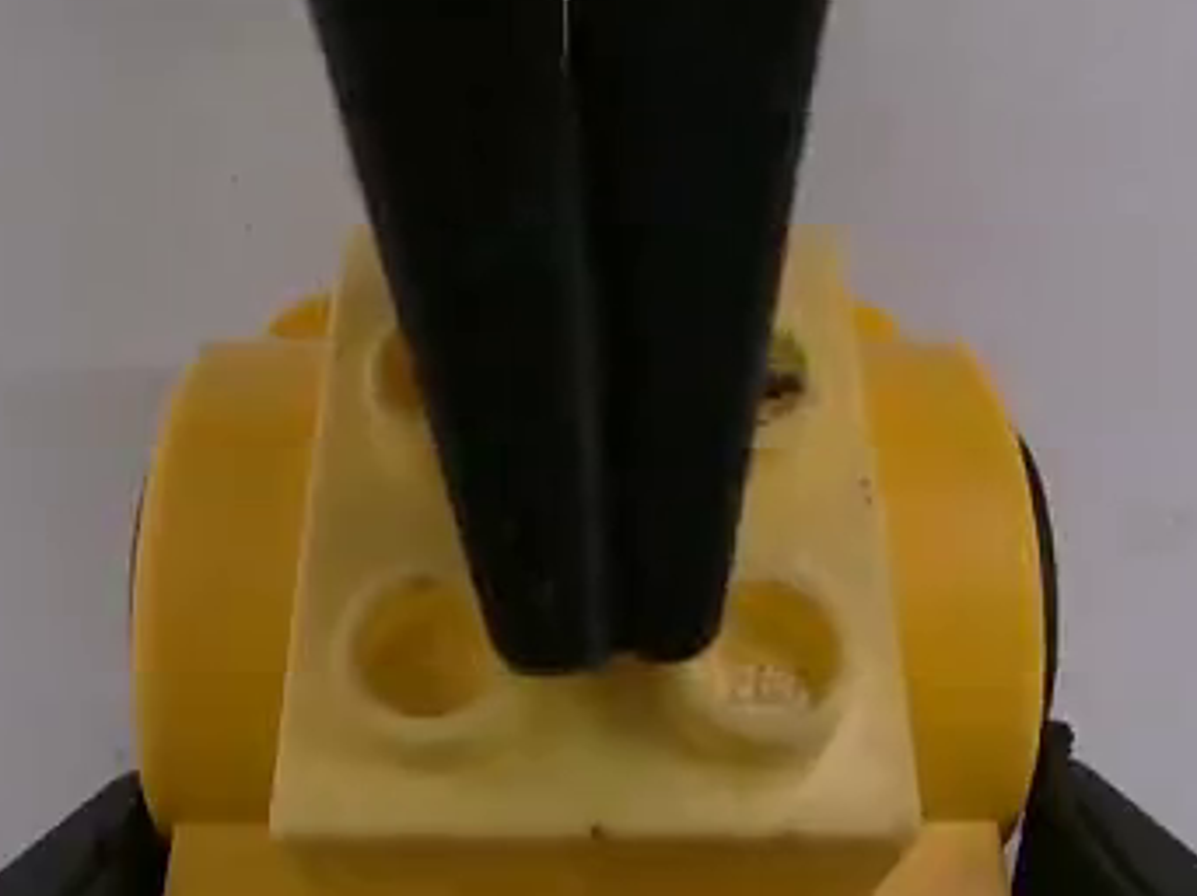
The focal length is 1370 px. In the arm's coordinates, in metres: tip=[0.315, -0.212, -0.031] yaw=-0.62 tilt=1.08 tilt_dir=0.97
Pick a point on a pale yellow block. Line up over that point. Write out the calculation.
Pale yellow block: at (586, 747)
Spot straight below the gripper: (600, 845)
Error right in the image ~ 0.001 m
Error up in the image ~ -0.003 m
Image right, in the arm's axes = (cos(yaw), sin(yaw)) = (cos(-0.62), sin(-0.62)) = (0.814, -0.581)
Image up, in the arm's axes = (-sin(yaw), cos(yaw)) = (0.581, 0.814)
Move = error right * image right + error up * image up = 0.001 * (0.814, -0.581) + (-0.003) * (0.581, 0.814) = (-0.001, -0.003) m
New position = tip + move = (0.315, -0.212) + (-0.001, -0.003) = (0.314, -0.215) m
Length of the move = sqrt((-0.001)**2 + (-0.003)**2) = 0.003 m
Lined up already (within 0.02 m)? 0.003 < 0.02, so yes
